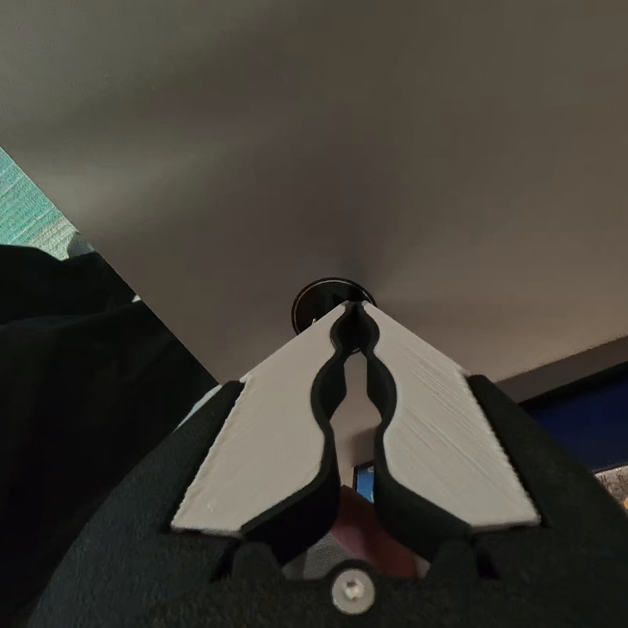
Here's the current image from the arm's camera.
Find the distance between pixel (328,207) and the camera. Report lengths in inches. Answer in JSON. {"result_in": 5.5}
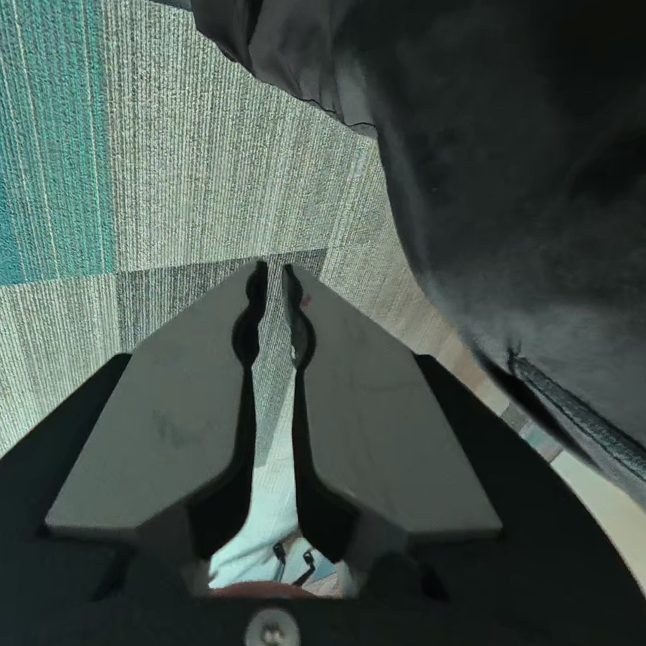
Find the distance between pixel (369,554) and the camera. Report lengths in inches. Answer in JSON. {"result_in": 2.8}
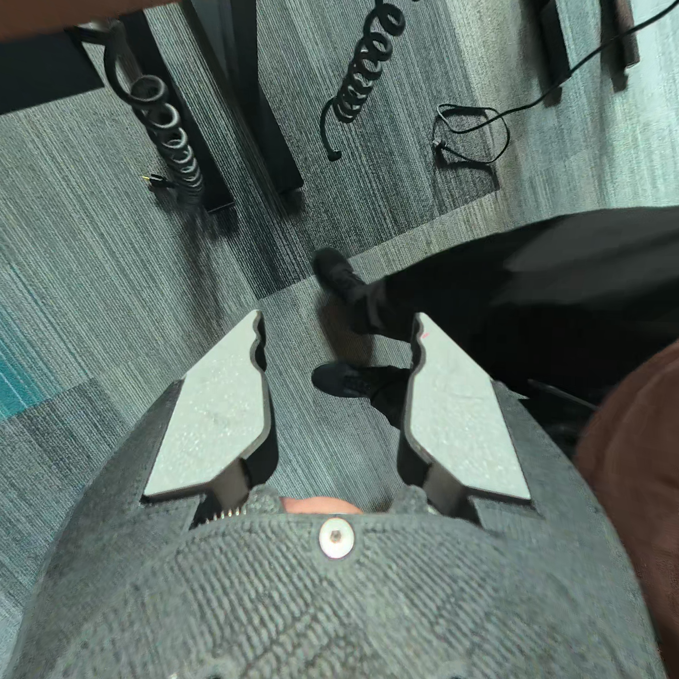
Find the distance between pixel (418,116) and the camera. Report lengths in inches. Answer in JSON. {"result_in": 35.0}
